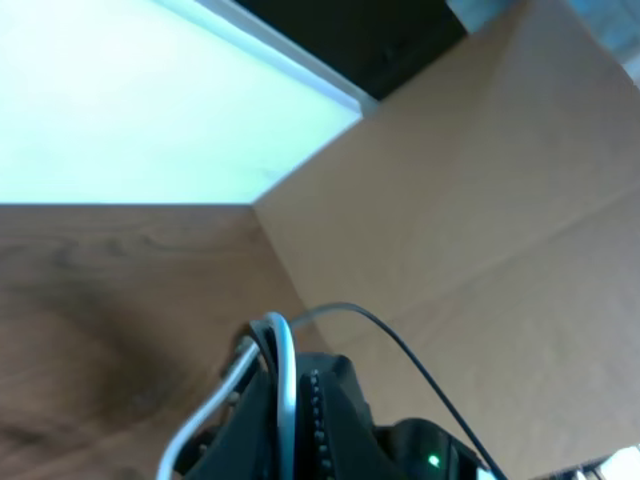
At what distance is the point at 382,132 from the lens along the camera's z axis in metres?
0.944

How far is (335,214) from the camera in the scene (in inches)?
39.55

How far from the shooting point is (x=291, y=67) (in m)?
0.668

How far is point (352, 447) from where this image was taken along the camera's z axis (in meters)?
0.062

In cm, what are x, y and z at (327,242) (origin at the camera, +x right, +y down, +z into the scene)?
(1.5, 0.5, 101.8)

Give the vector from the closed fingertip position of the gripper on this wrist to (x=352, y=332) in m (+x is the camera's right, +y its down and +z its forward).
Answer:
(0.081, 0.182, 0.920)

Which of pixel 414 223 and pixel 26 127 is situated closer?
pixel 26 127

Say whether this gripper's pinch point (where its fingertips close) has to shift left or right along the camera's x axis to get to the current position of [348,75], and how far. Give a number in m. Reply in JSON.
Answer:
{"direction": "right", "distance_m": 0.060}

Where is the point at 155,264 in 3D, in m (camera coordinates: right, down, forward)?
(-0.280, 0.042, 0.720)

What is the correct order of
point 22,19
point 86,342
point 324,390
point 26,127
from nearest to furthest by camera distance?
1. point 324,390
2. point 22,19
3. point 26,127
4. point 86,342

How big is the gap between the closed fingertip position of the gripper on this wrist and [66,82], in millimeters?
469

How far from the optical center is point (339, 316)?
1026 millimetres

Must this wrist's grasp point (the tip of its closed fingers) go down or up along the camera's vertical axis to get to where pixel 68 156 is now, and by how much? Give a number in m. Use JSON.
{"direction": "up", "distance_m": 0.142}

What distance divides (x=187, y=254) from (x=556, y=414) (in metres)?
0.774

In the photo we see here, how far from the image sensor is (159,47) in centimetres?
46.4

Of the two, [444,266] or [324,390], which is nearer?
[324,390]

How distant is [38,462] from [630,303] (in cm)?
92.9

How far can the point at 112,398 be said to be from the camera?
538 mm

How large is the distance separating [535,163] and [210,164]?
60.5 centimetres

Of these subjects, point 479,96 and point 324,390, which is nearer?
point 324,390

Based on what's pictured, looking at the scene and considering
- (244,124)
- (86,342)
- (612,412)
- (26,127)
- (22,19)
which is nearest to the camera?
(22,19)

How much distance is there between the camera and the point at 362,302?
39.22 inches

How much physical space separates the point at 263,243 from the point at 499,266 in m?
0.523

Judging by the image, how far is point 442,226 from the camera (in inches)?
35.79

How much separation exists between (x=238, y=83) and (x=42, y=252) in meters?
0.356

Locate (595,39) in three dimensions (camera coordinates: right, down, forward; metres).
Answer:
(0.475, -0.348, 0.772)

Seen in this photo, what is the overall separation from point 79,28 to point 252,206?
0.717m
